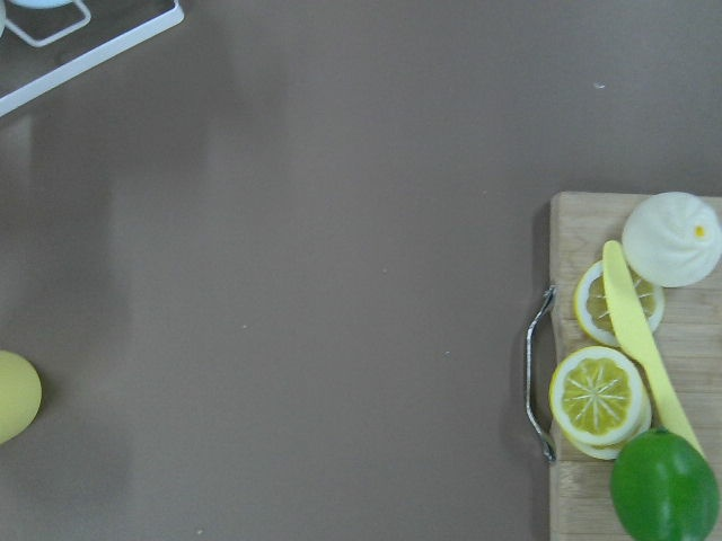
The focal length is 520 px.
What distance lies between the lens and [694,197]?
1.053ft

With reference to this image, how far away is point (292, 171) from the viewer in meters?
0.36

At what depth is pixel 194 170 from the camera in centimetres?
36.0

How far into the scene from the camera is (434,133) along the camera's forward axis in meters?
0.37

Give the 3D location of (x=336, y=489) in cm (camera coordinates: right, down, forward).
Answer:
(-1.6, 14.0, 34.0)

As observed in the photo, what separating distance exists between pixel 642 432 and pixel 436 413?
0.12 m

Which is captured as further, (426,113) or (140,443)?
(426,113)

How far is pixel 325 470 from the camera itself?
1.119 feet

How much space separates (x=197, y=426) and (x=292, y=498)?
77 millimetres

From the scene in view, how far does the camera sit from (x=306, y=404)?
0.35 metres

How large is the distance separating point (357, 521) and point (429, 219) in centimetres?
20.5

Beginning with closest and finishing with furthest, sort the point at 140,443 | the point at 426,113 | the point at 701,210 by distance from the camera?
the point at 701,210
the point at 140,443
the point at 426,113

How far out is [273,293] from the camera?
353 mm

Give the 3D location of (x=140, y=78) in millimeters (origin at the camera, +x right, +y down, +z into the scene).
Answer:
(-154, -137, 366)

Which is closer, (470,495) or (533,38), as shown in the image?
(470,495)

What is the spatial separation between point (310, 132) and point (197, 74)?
8.9cm

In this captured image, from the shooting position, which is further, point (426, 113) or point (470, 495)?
point (426, 113)

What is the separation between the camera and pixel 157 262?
0.35m

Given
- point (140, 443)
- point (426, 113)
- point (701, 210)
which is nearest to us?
point (701, 210)

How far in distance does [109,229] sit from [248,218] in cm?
9.4

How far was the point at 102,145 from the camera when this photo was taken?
0.36 meters

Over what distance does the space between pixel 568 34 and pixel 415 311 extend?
9.00 inches

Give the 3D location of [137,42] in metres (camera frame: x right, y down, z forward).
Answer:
(-0.158, -0.163, 0.368)
